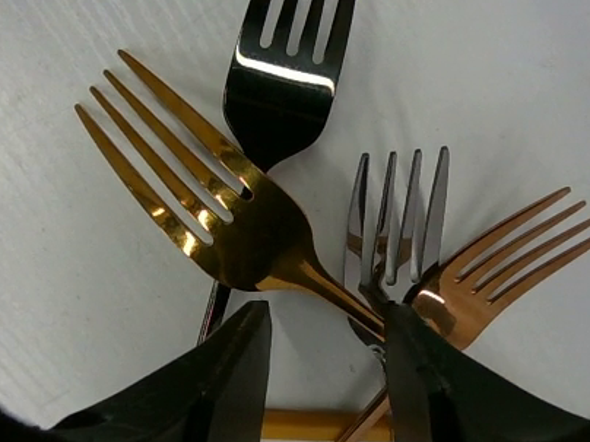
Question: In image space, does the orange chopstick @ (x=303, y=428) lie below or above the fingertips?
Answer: below

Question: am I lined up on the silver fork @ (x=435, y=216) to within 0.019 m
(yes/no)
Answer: no

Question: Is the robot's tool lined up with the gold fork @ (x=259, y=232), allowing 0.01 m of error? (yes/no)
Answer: no

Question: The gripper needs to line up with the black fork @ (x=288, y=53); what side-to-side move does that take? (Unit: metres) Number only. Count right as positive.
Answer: -0.009

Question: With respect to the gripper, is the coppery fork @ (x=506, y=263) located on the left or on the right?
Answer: right

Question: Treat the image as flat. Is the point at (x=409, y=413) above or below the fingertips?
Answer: below

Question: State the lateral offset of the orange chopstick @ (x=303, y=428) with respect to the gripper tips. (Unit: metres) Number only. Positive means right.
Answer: -0.006

